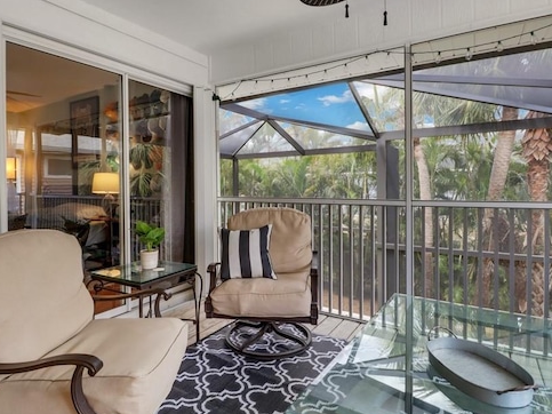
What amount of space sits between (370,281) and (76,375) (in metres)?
2.68

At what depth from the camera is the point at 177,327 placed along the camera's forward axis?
1.73 m

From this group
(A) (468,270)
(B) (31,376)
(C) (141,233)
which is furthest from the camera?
(A) (468,270)

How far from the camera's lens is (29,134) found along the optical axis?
7.84ft

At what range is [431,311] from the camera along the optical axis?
216 centimetres

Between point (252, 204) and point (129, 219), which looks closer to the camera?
point (129, 219)

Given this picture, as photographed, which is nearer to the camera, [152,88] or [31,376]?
[31,376]

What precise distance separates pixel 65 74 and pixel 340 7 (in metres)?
2.22

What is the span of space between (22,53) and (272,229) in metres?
2.25

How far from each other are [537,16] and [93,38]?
10.5 feet

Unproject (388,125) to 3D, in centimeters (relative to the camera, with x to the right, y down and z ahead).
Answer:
(106, -79, 335)

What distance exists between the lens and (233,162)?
13.9 feet

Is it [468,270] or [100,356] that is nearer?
[100,356]

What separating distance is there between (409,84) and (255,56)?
1502mm

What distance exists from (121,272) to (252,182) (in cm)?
203

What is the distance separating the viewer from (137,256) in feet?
10.4

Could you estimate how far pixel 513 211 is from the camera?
277 centimetres

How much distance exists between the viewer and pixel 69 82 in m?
2.61

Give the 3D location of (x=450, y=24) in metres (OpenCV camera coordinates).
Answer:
(1.28, -1.35, 2.59)

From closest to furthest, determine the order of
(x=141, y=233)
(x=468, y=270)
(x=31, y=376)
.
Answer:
(x=31, y=376), (x=141, y=233), (x=468, y=270)

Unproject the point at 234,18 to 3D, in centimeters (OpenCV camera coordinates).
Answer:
(-35, -160, 289)

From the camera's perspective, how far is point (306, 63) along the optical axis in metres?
3.14

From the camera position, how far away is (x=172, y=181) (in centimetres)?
353
